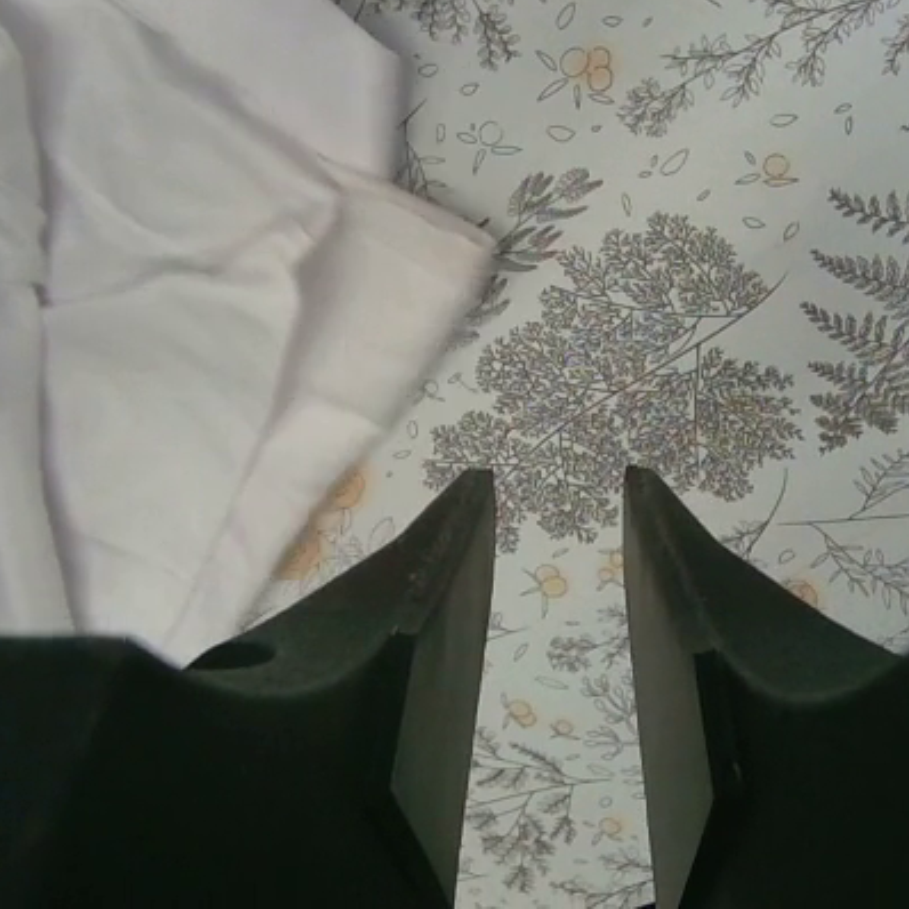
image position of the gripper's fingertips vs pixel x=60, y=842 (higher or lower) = higher
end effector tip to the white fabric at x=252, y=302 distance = 9in
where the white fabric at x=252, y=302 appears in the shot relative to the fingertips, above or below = above
